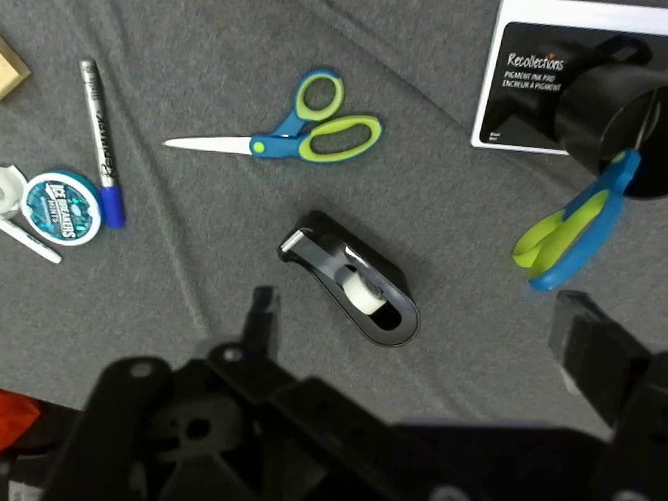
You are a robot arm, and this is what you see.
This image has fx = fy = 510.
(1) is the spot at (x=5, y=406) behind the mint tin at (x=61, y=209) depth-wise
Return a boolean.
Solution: True
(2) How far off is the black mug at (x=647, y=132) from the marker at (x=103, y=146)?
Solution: 46.1 centimeters
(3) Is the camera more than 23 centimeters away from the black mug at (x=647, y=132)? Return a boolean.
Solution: True
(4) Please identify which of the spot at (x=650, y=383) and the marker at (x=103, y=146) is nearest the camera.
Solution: The spot at (x=650, y=383)
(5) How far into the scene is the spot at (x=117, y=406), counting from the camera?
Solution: 9.4 centimeters
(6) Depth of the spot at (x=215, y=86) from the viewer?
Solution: 45.7 centimeters
